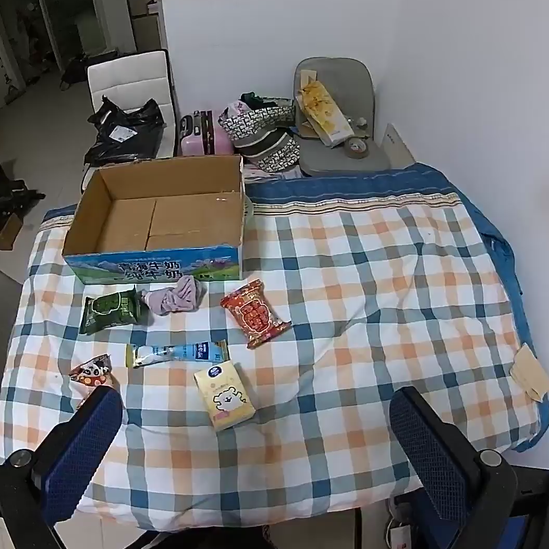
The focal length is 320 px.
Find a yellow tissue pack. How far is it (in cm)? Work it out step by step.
Position in the image: (227, 402)
Edge pixels: (204, 403), (243, 386)
Size in the image = √((243 - 204)² + (403 - 386)²) = 43 px
True size ≈ 6.4 cm
Depth = focal length × true size / size in the image = 320 × 6.4 / 43 = 47.6 cm
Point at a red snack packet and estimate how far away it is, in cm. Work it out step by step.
Position in the image: (247, 305)
Edge pixels: (240, 289), (271, 338)
Size in the image = √((271 - 240)² + (338 - 289)²) = 58 px
True size ≈ 10.3 cm
Depth = focal length × true size / size in the image = 320 × 10.3 / 58 = 56.8 cm
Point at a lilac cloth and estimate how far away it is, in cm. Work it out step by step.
Position in the image: (181, 298)
Edge pixels: (150, 309), (199, 288)
Size in the image = √((199 - 150)² + (309 - 288)²) = 53 px
True size ≈ 9.6 cm
Depth = focal length × true size / size in the image = 320 × 9.6 / 53 = 58.0 cm
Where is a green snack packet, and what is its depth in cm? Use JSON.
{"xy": [111, 310], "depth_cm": 51.8}
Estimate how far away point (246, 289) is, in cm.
56.8
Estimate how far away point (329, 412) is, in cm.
48.9
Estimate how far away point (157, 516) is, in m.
0.39
